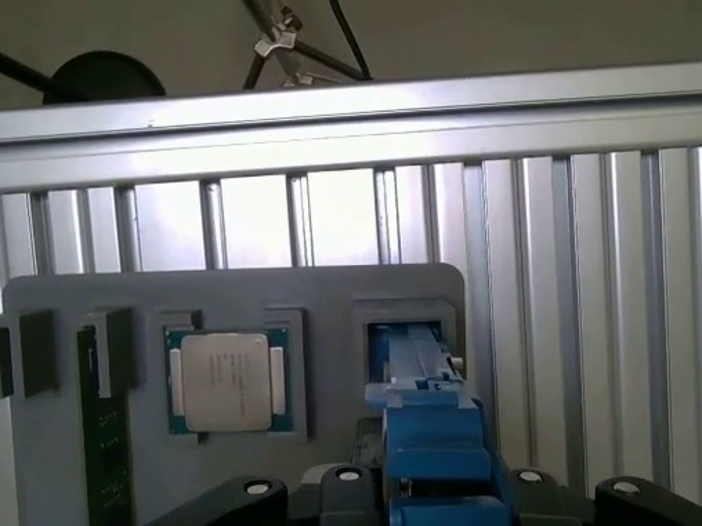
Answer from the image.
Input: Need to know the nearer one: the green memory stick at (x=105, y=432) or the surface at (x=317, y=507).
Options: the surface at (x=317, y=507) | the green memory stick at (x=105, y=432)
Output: the surface at (x=317, y=507)
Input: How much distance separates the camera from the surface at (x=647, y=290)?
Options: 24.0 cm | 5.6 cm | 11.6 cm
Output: 24.0 cm
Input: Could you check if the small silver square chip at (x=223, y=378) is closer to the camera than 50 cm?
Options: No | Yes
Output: Yes
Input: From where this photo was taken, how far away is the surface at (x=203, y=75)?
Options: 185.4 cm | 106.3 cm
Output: 106.3 cm
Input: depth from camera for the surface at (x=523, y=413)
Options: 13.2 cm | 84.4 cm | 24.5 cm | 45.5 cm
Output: 24.5 cm
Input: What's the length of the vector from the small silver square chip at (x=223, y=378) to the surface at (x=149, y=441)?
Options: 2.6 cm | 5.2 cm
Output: 5.2 cm
